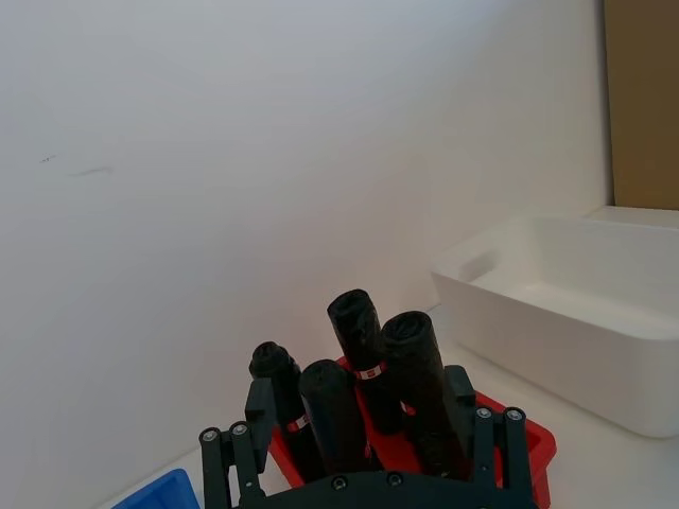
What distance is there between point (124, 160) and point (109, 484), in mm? Roughly 362 mm in a straight line.
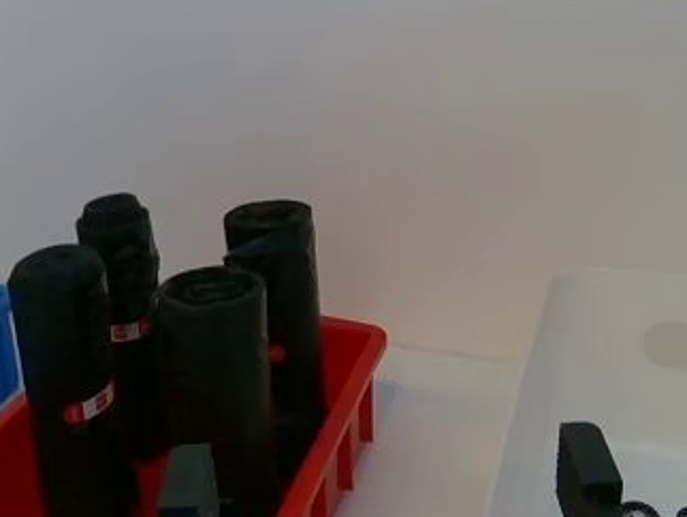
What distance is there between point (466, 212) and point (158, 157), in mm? Roughly 233 mm in a straight line.
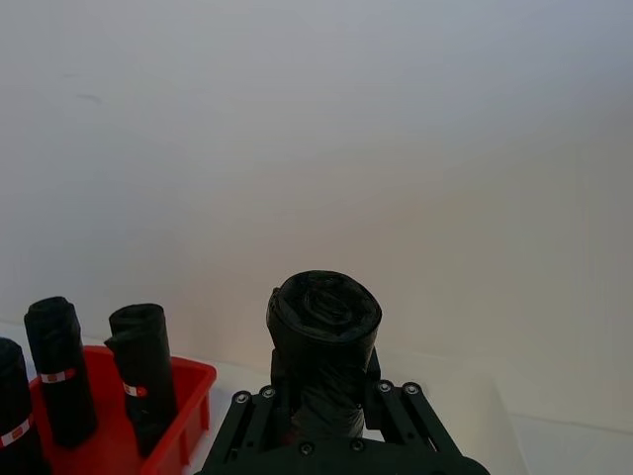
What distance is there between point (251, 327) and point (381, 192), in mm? Roughly 247 mm in a straight line.
